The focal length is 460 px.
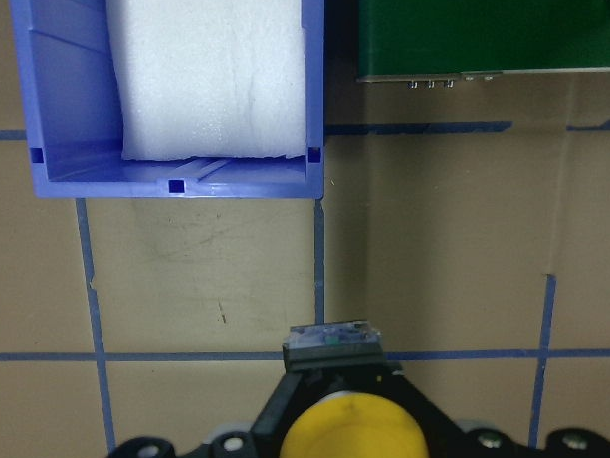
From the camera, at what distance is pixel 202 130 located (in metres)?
0.417

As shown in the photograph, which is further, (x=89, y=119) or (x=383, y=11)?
(x=89, y=119)

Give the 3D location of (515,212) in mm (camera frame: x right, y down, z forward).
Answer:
(208, -16, 453)

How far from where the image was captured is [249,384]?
0.505m

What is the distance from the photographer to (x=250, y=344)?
0.494 metres

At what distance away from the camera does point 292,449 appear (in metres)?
0.119

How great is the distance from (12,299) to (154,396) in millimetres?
183

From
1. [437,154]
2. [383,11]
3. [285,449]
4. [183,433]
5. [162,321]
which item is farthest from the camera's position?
[183,433]

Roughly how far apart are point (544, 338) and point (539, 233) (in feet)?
0.381

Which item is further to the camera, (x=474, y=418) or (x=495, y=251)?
(x=474, y=418)

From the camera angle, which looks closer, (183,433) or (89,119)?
(89,119)

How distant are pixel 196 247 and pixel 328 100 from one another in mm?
196

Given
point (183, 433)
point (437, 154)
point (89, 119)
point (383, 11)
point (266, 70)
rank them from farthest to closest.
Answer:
1. point (183, 433)
2. point (437, 154)
3. point (266, 70)
4. point (89, 119)
5. point (383, 11)

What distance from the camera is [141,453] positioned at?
0.346 ft

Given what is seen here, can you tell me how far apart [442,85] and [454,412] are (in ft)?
1.146

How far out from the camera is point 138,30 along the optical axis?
39.7cm

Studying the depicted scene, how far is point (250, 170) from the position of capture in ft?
1.220

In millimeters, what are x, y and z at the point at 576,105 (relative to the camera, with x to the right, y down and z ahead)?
(253, -115, 426)

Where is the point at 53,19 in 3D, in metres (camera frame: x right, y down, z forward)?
(-0.176, -0.146, 0.322)

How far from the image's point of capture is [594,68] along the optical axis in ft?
1.182

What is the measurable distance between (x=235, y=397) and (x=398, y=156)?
1.028 feet

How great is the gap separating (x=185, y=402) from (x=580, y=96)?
0.509 m

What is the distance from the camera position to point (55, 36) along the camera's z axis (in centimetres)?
32.5
